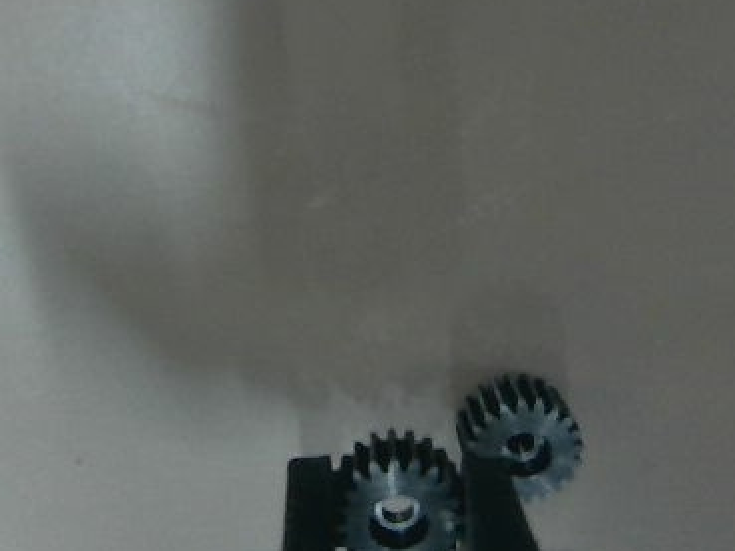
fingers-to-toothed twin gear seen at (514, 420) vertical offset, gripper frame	up by 1.3 cm
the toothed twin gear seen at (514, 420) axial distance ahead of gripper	1.1 cm
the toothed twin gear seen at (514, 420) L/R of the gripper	right
